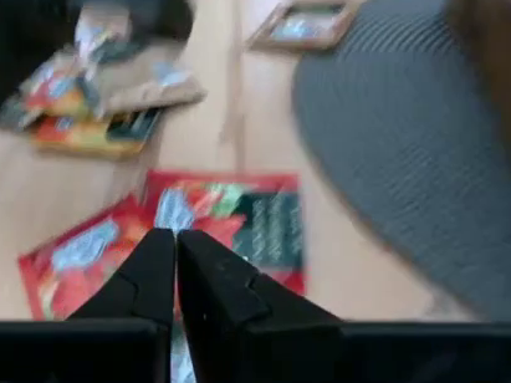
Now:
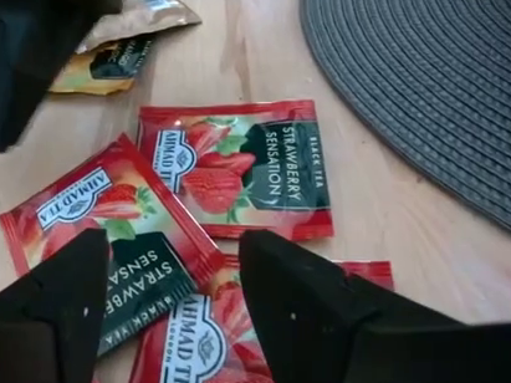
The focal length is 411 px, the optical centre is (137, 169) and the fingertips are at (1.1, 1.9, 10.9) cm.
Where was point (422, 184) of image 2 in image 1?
[386, 255]
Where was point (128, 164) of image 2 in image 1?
[134, 220]
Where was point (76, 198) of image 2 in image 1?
[87, 245]
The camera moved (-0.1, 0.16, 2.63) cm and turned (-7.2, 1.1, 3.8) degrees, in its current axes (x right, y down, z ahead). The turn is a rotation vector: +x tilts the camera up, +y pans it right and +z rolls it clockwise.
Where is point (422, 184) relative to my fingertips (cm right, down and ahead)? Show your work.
Same point in image 1: (386, 255)
Lens distortion: small
With the camera's turn undone = (386, 255) rotated by (7.2, -1.1, -3.8) degrees = (375, 186)
Shift in x = 375 - 422 = -47 px
Pixels from centre = 375 - 137 = 238 px
Depth = (focal length * move right - pixels from centre * move ahead) / shift = (411 * (-0.1) - 238 * 2.63) / (-47) = (-41.1 - 625.94) / (-47) = -667.04 / (-47) = 14.2 cm
Right of the camera: about 10.0 cm
Down from the camera: about 0.5 cm
From the fingertips = (right, down, depth) - fingertips = (10.0, 0.5, 14.2) - (1.1, 1.9, 10.9) = (8.9, -1.4, 3.3) cm
Between the fingers? no
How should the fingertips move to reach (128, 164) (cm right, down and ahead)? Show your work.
Same point in image 1: (134, 220)
Lens distortion: small
With the camera's turn undone = (134, 220) rotated by (7.2, -1.1, -3.8) degrees = (128, 168)
Shift in y = 168 - 164 = 4 px, too small to triangulate
Estimated depth: about 16.6 cm
Right of the camera = (x - centre x) * depth / focal length = (128 - 137) * 16.6 / 411 = -0.4 cm
Down from the camera = (y - centre y) * depth / focal length = (164 - 169) * 16.6 / 411 = -0.2 cm
From the fingertips = (right, down, depth) - fingertips = (-0.4, -0.2, 16.6) - (1.1, 1.9, 10.9) = (-1.5, -2.1, 5.7) cm
Between the fingers? no
